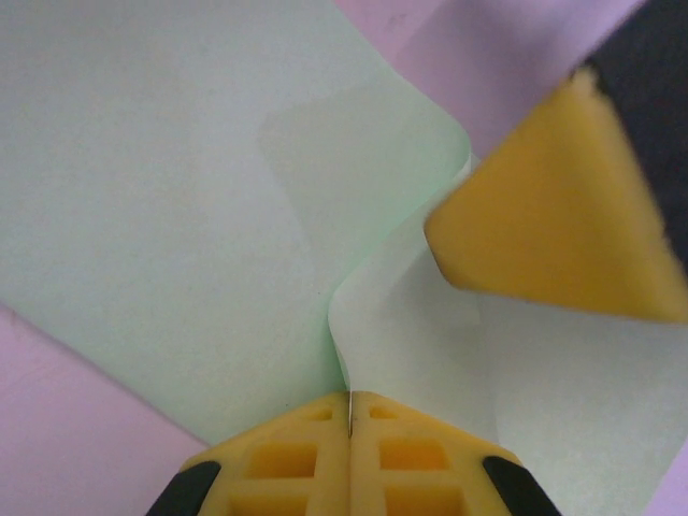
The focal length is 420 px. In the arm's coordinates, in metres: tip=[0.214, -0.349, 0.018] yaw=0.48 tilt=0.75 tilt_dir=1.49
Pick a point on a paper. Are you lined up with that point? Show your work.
Paper: at (209, 158)
Going straight down, the gripper lands at: (345, 412)
Offset right in the image ≈ -0.032 m
Offset up in the image ≈ 0.055 m
Image right, in the arm's axes = (cos(yaw), sin(yaw)) = (cos(0.48), sin(0.48)) = (0.887, 0.462)
Image up, in the arm's axes = (-sin(yaw), cos(yaw)) = (-0.462, 0.887)
Move = offset right × image right + offset up × image up = -0.032 × (0.887, 0.462) + 0.055 × (-0.462, 0.887) = (-0.054, 0.034) m
Goal = tip + move = (0.214, -0.349) + (-0.054, 0.034) = (0.160, -0.315) m
Distance to move = √((-0.054)² + 0.034²) = 0.064 m
Lined up (within 0.02 m)? 0.064 ≥ 0.02, so no
